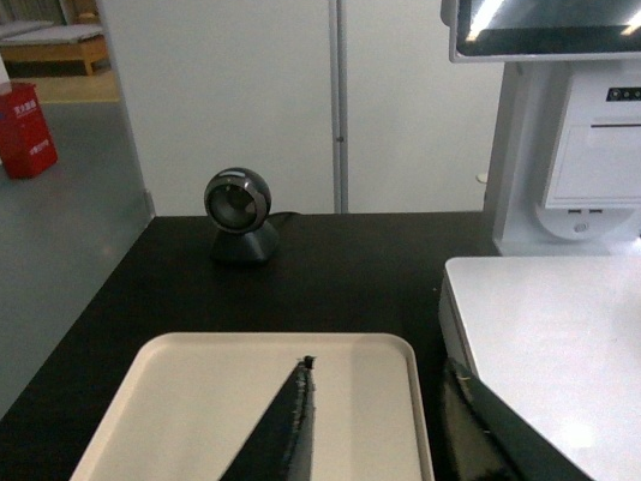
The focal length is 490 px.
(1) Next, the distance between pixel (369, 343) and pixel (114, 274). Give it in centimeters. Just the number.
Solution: 38.0
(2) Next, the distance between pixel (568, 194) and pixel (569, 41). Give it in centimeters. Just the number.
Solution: 16.4
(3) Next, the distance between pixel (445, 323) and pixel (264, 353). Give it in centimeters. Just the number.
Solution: 19.8
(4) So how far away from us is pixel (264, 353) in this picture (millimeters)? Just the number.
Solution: 530
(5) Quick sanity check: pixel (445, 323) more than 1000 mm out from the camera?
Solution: no
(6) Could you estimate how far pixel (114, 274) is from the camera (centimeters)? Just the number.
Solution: 68.3
